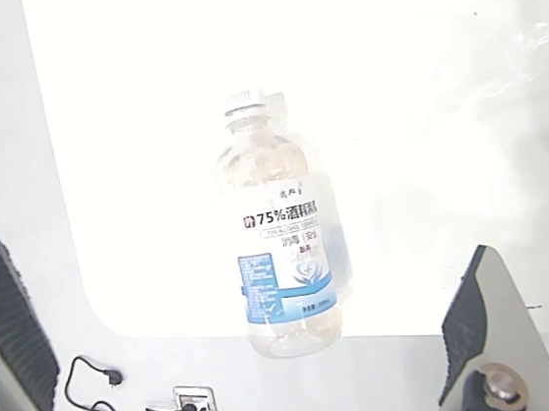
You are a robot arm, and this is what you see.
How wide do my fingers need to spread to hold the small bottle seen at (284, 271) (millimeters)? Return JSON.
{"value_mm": 57}
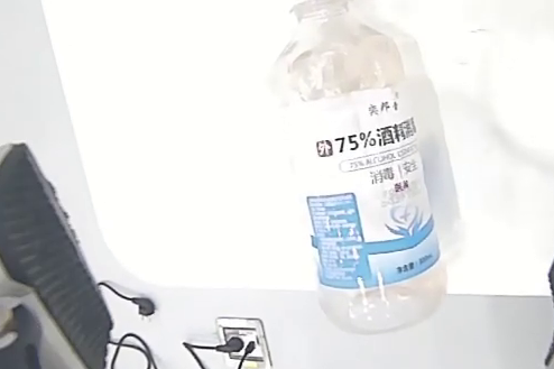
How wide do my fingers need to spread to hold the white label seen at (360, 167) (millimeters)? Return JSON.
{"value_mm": 57}
